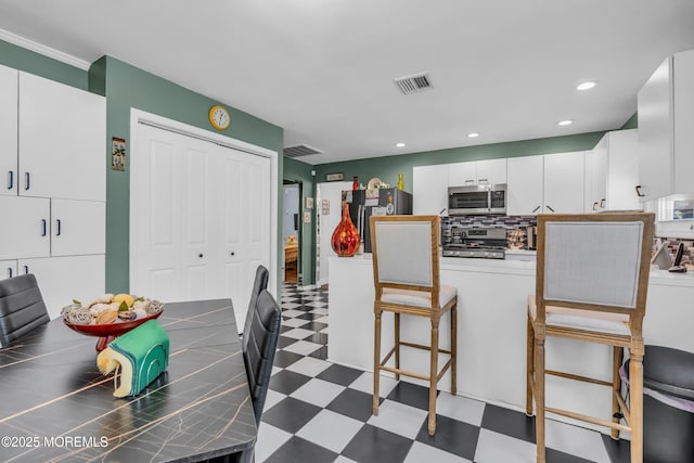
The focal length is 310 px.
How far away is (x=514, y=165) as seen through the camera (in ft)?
14.0

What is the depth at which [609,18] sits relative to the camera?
1891 millimetres

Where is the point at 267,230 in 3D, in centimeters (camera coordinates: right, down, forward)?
(-97, -1, 380)

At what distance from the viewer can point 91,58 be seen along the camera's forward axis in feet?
7.86

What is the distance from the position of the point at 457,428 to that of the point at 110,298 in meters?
1.83

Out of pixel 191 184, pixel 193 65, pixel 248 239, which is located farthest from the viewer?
pixel 248 239

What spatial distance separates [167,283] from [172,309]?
1328 mm

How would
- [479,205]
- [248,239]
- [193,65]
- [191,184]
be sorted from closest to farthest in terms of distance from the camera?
[193,65]
[191,184]
[248,239]
[479,205]

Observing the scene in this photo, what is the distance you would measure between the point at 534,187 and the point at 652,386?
3.29m

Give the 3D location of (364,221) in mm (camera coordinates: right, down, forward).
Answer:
(284, -155, 4961)

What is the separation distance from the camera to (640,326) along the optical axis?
1.29 metres

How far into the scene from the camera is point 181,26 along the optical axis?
201cm

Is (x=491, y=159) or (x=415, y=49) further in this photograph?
(x=491, y=159)

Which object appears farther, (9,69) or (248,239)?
(248,239)

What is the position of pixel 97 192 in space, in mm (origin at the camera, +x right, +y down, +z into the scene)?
(-1795, -280, 2248)

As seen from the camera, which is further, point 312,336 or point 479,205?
point 479,205

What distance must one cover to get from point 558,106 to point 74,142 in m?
4.27

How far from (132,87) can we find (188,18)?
928 mm

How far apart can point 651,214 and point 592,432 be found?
4.35 feet

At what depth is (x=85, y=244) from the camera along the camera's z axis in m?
2.17

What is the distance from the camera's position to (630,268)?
126 cm

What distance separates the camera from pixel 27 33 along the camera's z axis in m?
2.08

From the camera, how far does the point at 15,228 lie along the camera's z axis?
1.89 metres
